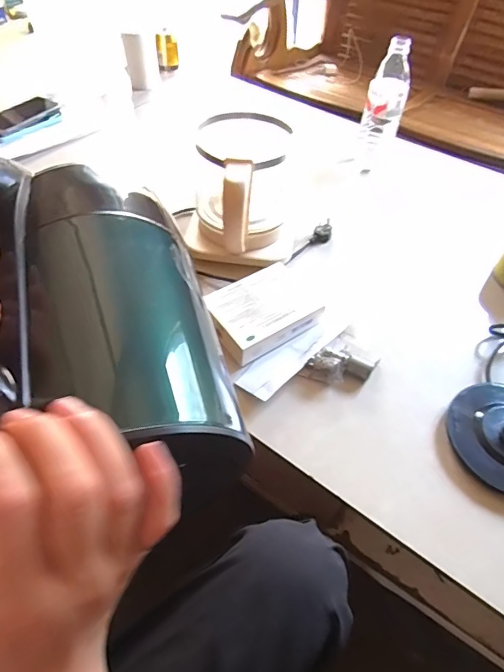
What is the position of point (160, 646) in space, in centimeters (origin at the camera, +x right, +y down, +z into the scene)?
(-7.4, 25.2, 35.4)

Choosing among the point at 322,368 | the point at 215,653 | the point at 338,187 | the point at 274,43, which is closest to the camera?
the point at 215,653

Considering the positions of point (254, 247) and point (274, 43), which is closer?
point (254, 247)

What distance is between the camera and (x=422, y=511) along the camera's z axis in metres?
0.461

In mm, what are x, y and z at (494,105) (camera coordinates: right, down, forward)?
(866, -821, 1556)

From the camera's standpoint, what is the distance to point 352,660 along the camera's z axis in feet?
2.569

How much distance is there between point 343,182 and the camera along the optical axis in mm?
904

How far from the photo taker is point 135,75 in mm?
1110

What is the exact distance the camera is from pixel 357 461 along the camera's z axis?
494mm

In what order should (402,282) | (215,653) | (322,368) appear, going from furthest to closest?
(402,282)
(322,368)
(215,653)

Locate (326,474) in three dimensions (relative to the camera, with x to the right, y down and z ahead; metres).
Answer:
(0.082, 0.154, 0.486)

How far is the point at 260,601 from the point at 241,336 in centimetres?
29.6

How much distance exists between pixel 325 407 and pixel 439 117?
135.0 cm

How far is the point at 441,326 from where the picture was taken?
0.668m

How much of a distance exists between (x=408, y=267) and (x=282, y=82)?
3.909 feet

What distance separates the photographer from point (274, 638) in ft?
1.071

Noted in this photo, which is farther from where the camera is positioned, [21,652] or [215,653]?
[215,653]

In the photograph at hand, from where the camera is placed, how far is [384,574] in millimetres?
746

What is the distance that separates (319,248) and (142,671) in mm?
607

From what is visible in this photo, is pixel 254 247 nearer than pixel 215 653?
No

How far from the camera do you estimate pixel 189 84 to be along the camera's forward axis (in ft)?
3.777

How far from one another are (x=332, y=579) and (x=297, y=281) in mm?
399

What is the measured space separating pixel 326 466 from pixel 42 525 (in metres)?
0.376
